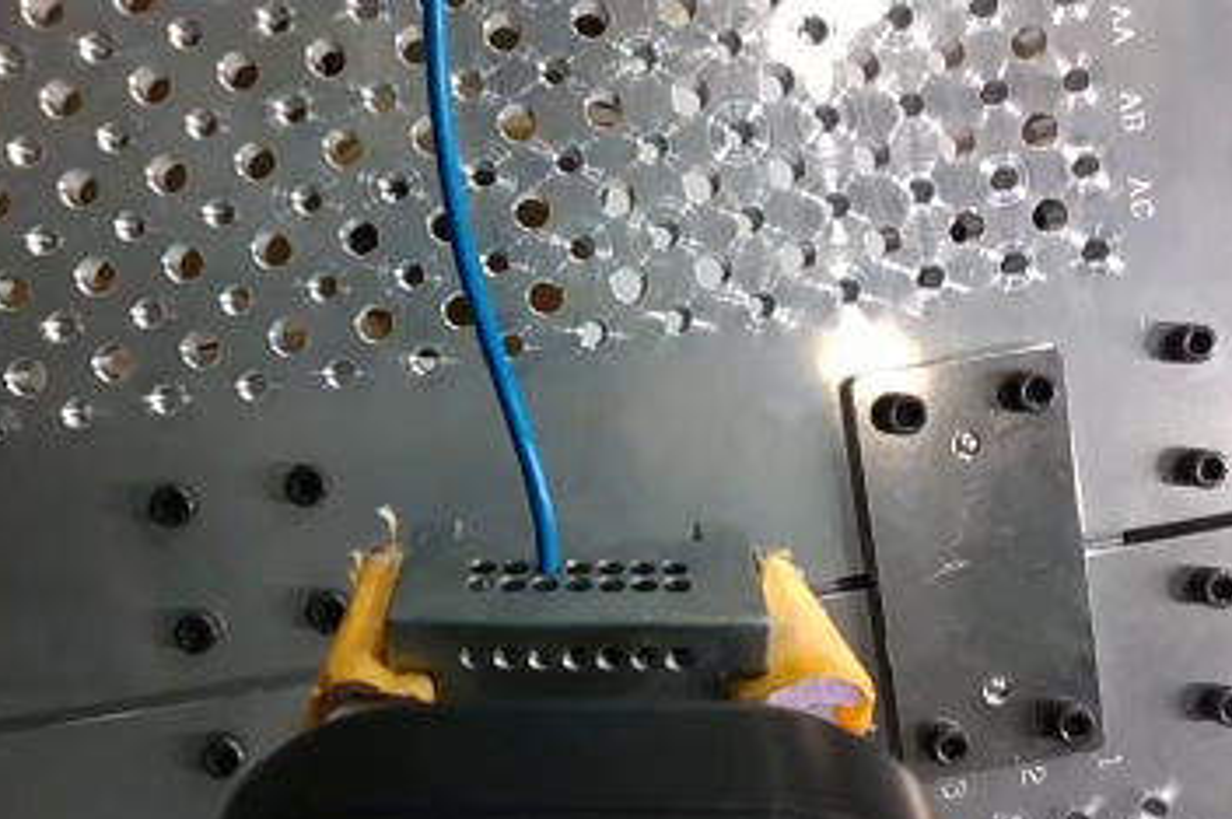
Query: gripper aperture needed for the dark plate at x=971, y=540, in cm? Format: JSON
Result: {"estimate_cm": 5.3}
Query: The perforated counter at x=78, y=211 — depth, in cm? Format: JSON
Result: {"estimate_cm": 23.9}
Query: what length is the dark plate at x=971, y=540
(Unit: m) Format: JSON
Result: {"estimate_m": 0.100}
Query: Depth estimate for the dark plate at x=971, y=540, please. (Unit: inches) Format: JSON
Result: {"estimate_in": 9.9}
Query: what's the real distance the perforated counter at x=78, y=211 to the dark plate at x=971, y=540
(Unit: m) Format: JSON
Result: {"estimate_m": 0.220}
